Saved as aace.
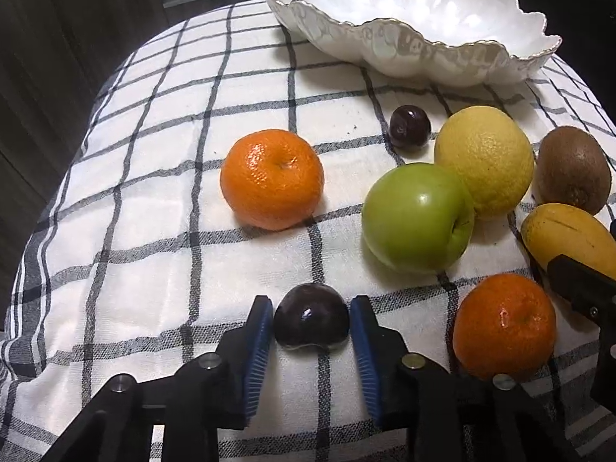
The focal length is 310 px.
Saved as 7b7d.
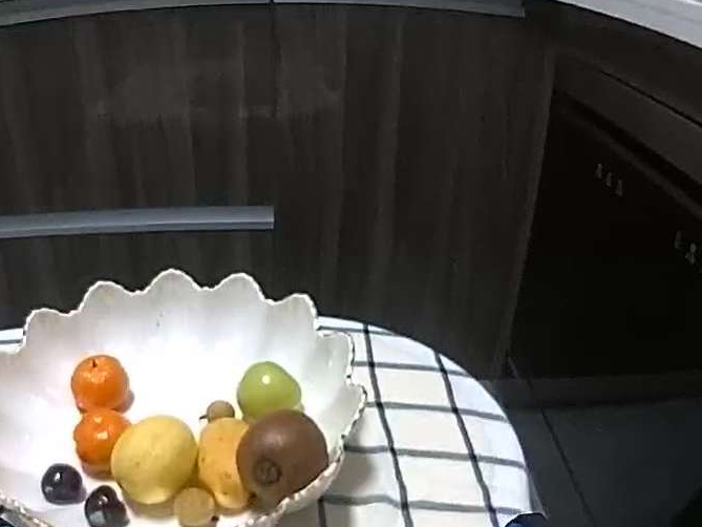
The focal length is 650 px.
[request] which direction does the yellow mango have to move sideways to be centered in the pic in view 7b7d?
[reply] right
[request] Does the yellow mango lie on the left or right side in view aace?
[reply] right
